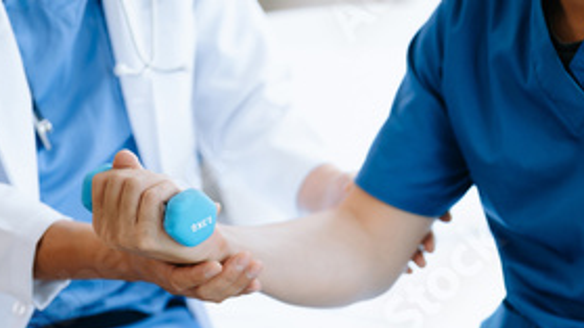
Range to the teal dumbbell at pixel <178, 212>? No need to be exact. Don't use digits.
one hundred fifty-six centimetres
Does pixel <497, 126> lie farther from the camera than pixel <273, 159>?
no
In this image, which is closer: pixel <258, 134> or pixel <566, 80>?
pixel <566, 80>
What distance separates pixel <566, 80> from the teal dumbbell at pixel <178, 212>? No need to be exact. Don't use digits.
forty-one centimetres
